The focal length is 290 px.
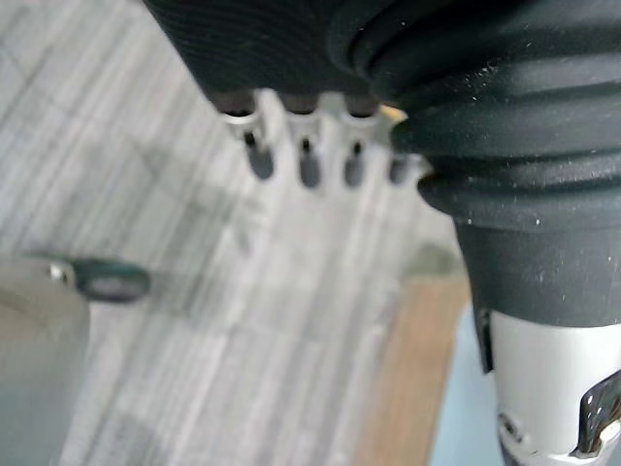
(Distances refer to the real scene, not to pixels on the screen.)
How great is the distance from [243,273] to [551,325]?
20.58 inches

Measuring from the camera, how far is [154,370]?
48.3 centimetres

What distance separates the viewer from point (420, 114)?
0.06 m

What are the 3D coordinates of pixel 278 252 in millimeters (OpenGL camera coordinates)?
(-79, -24, -579)

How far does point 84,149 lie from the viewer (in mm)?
478

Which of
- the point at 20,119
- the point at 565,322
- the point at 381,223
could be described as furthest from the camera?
the point at 381,223

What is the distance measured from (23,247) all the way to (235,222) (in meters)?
0.31

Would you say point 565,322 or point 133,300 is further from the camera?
point 133,300

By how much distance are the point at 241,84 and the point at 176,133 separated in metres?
0.52

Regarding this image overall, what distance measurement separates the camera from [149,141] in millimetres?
513

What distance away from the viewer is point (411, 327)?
2.001 ft

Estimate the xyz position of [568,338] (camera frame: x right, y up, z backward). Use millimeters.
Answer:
(56, -22, -66)

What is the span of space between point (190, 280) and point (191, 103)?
0.32 meters

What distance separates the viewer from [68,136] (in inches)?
18.55

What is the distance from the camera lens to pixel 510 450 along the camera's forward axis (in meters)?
0.10

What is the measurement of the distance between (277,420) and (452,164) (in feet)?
1.99

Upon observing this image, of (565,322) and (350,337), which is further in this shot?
(350,337)

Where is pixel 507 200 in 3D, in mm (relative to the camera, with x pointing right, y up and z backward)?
(37, 8, -58)

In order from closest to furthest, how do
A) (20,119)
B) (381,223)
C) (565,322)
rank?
(565,322), (20,119), (381,223)

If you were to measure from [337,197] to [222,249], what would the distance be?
10.27 inches

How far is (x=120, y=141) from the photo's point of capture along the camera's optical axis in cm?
49.7

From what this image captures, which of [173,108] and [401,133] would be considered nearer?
[401,133]

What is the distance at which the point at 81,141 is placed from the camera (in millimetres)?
477
